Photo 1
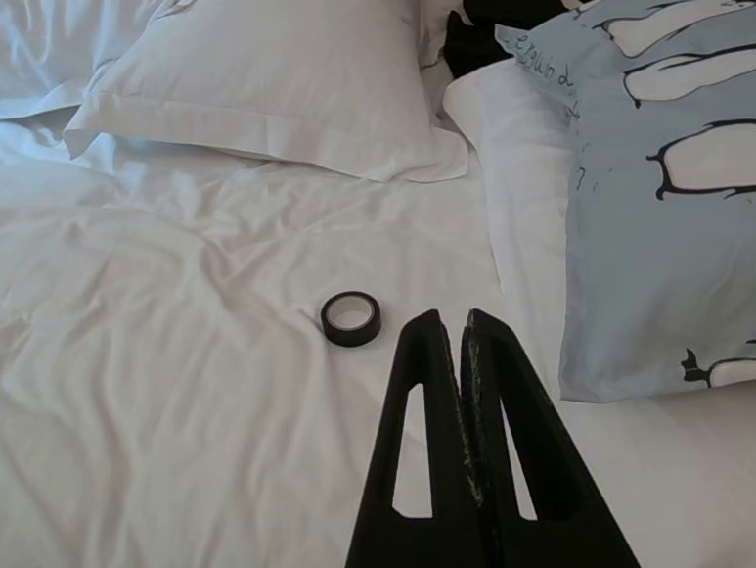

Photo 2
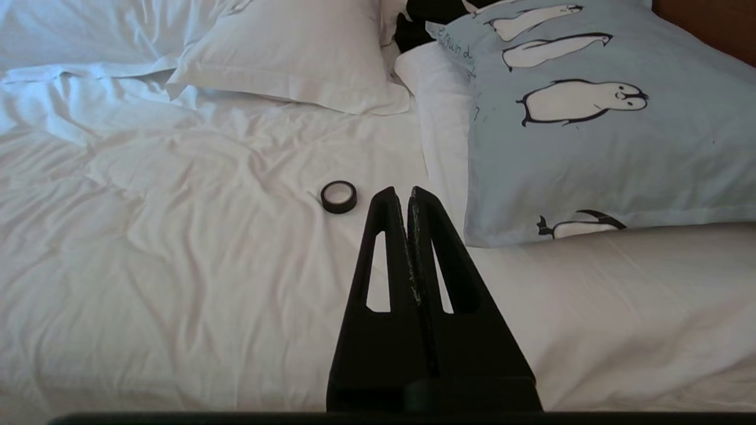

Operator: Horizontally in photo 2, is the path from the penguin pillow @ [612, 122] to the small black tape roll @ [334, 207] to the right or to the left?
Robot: left
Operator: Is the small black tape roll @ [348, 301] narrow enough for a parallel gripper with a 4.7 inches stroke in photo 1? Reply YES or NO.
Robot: YES.
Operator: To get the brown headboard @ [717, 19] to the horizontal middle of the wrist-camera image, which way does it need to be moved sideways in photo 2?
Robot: left
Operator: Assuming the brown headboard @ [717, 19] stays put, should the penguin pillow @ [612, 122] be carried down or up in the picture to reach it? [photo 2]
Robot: up
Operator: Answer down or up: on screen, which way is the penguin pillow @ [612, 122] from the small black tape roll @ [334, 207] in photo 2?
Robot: up
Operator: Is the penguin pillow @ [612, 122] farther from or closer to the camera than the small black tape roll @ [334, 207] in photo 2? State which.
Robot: closer
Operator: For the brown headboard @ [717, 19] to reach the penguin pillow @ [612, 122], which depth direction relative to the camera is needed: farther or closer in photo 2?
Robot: closer
